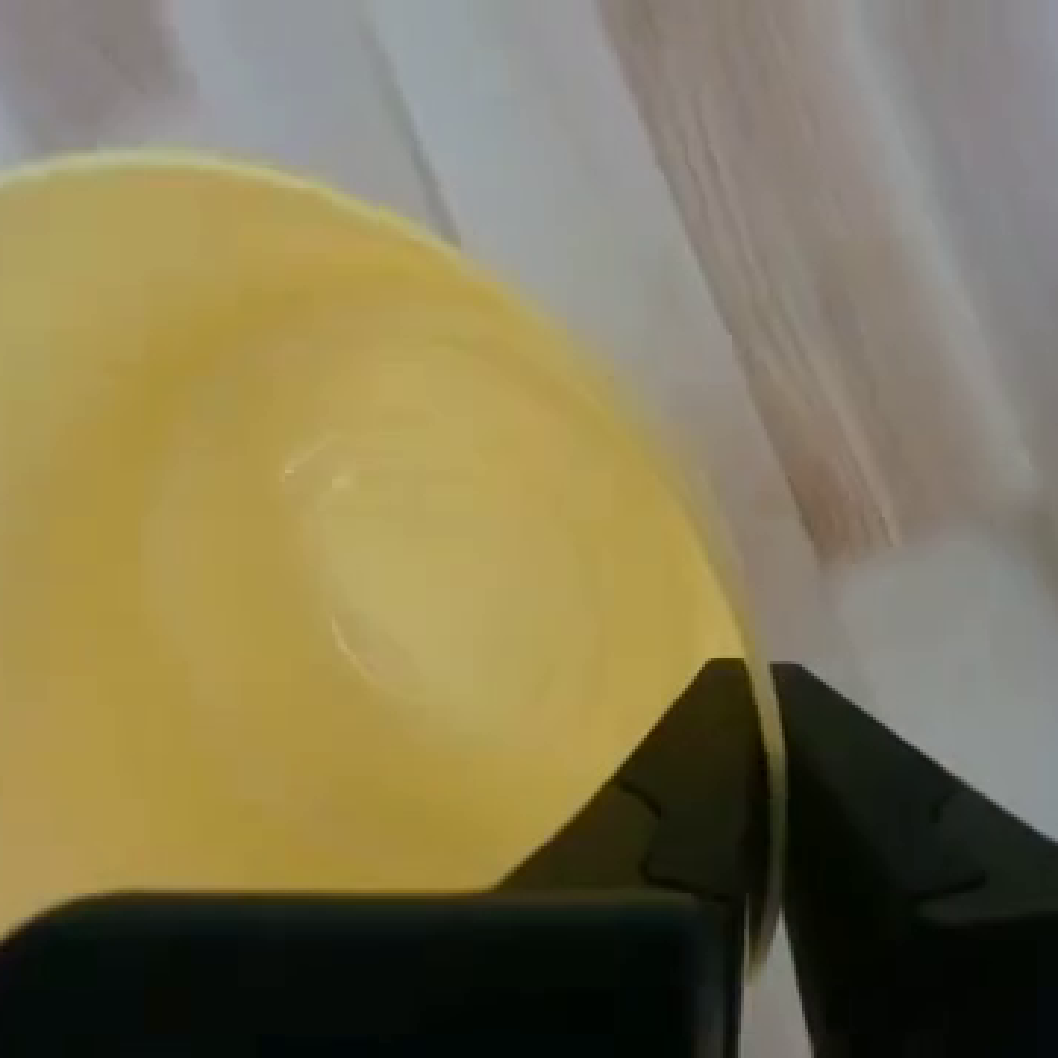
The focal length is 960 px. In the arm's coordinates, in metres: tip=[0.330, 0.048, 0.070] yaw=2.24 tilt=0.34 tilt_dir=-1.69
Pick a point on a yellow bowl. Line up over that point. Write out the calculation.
Yellow bowl: pixel (254, 601)
Going straight down, the gripper lands at: (829, 580)
Error right in the picture: about -0.082 m
Error up in the picture: about 0.004 m
Picture right, in the arm's axes = (cos(yaw), sin(yaw)) = (cos(2.24), sin(2.24)) = (-0.620, 0.784)
Picture up, in the arm's axes = (-sin(yaw), cos(yaw)) = (-0.784, -0.620)
Move = error right * picture right + error up * picture up = -0.082 * (-0.620, 0.784) + 0.004 * (-0.784, -0.620) = (0.048, -0.067) m
New position = tip + move = (0.330, 0.048) + (0.048, -0.067) = (0.378, -0.019) m
Distance to move = sqrt(0.048^2 + (-0.067)^2) = 0.082 m
Lined up before the move (within 0.02 m)? 0.082 >= 0.02, so no
